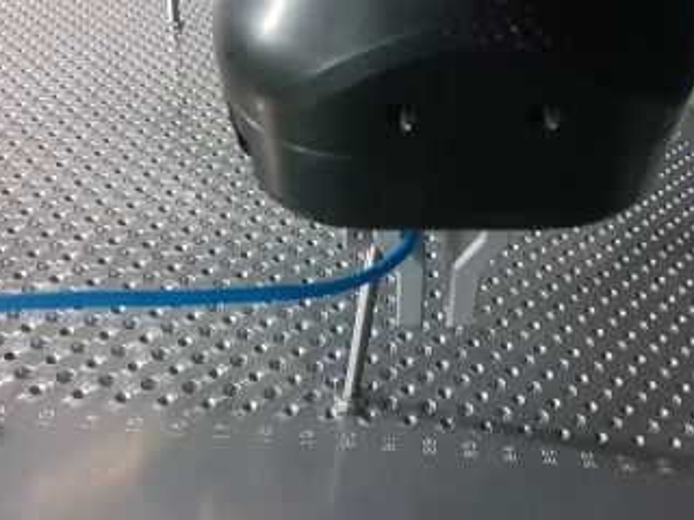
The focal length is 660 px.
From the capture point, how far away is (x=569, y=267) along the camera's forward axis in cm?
44.4

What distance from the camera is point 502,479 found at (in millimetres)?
306

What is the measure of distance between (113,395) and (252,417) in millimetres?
68

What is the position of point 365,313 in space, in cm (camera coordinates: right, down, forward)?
(0.8, 2.4, 29.5)

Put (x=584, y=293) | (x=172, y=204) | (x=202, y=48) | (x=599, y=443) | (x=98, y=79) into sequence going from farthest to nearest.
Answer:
(x=202, y=48) → (x=98, y=79) → (x=172, y=204) → (x=584, y=293) → (x=599, y=443)

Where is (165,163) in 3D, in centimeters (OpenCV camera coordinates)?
(-13.2, -7.0, 49.4)

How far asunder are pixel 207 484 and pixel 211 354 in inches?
3.08

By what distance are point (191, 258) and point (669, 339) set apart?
29.9 cm

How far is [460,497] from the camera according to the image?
0.972 feet

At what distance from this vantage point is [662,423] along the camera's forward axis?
34.3 cm

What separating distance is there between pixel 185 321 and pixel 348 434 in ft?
0.376

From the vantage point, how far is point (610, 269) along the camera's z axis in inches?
17.62

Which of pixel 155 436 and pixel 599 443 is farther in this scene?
pixel 599 443

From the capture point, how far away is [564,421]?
1.108 ft

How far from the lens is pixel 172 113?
0.556 meters

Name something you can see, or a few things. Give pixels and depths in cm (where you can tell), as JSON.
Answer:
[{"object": "thin post", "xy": [358, 334], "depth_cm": 30.3}, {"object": "blue cable", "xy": [155, 295]}]

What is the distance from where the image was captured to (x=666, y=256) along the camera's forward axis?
0.468 metres

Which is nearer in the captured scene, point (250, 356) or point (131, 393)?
point (131, 393)
